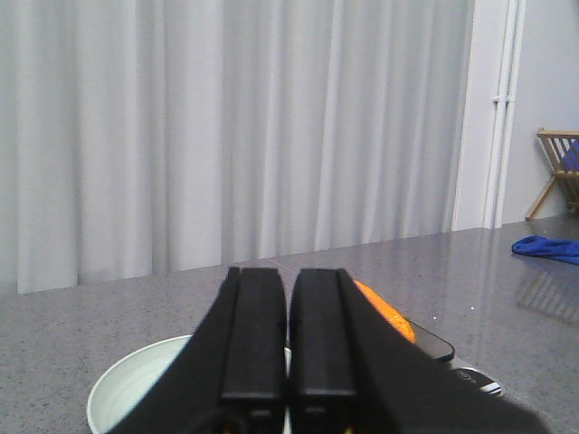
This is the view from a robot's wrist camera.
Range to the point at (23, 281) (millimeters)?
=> About 659 mm from the camera.
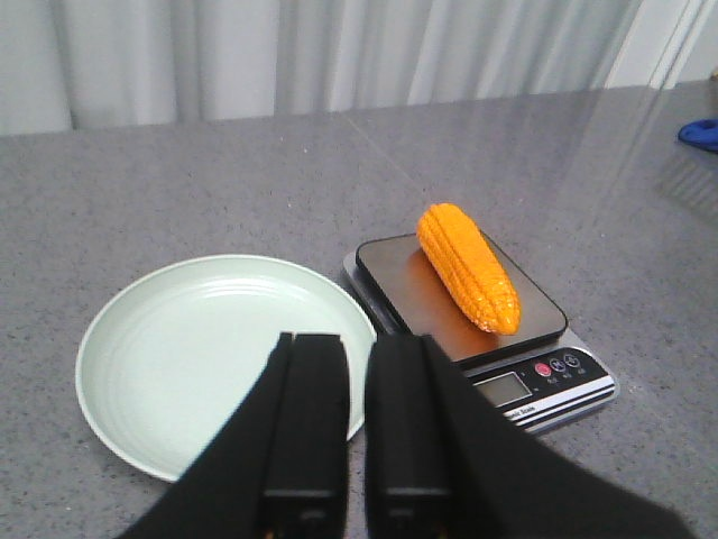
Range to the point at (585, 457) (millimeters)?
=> About 379 mm from the camera.
